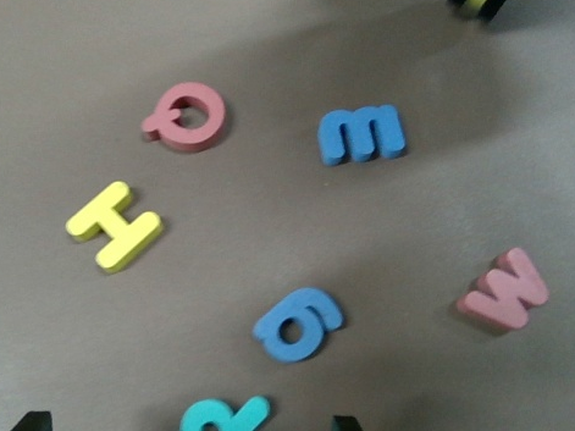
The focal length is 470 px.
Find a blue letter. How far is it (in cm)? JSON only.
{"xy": [342, 127], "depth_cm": 21.7}
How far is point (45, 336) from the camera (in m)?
0.197
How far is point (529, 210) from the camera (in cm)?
20.9
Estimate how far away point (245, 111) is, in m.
0.226
